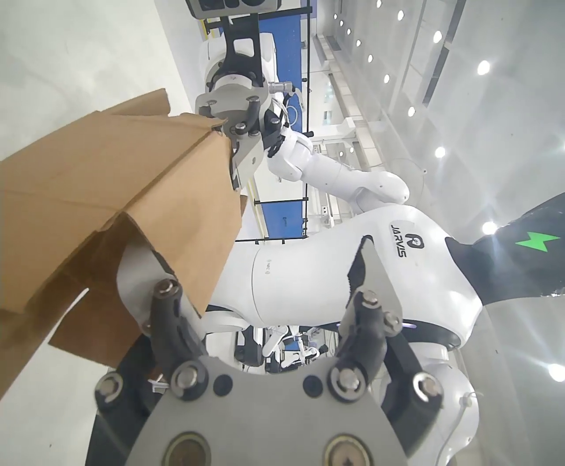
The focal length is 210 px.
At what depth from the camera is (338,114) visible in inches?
228.39

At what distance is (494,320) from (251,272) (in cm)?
456.2

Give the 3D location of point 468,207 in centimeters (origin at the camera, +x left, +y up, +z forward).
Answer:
(-360.8, 54.4, 364.4)

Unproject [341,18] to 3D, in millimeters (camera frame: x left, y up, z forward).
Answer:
(-1943, 5907, 5287)

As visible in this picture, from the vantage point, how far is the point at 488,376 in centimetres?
311.1

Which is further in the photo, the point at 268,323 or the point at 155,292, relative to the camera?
the point at 268,323

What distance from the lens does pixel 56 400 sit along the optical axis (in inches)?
8.89

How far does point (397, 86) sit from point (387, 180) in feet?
19.762

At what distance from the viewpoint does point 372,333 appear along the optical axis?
0.072 meters

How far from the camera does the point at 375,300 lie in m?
0.081

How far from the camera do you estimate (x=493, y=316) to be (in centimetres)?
307.7

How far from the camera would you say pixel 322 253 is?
0.466 metres

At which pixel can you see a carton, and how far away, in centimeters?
(87, 175), 9.1 centimeters

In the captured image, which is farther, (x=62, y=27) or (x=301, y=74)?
(x=301, y=74)

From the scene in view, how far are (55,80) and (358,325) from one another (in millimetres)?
421

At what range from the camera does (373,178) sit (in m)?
0.531

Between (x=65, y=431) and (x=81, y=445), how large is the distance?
0.040 meters

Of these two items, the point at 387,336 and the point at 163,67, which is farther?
the point at 163,67
